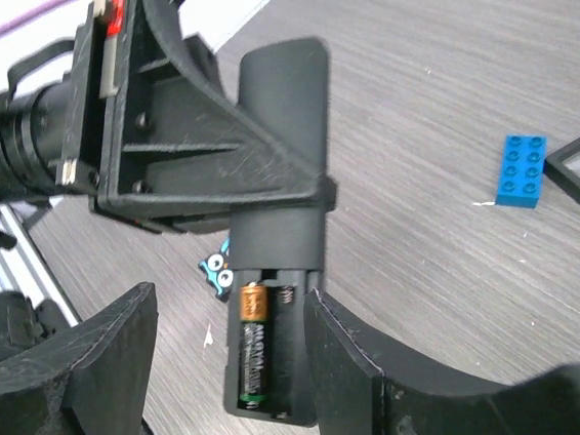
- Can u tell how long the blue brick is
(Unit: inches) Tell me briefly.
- About 2.6 inches.
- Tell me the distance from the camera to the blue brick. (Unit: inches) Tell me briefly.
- Around 15.2 inches.
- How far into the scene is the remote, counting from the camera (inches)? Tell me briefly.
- About 6.8 inches.
